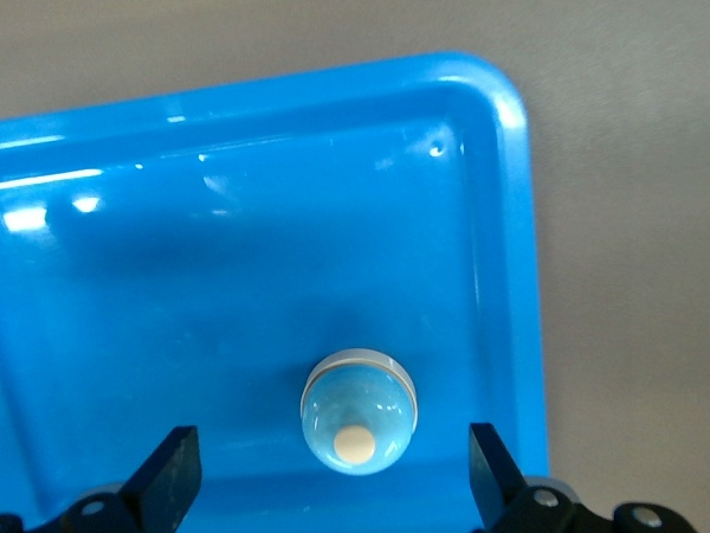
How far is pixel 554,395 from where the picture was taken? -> 254 millimeters.
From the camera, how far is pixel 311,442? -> 230 millimeters.
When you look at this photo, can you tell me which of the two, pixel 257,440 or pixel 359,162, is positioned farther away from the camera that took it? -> Pixel 257,440.
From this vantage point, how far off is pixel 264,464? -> 274 millimeters.
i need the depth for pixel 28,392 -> 273 millimeters.
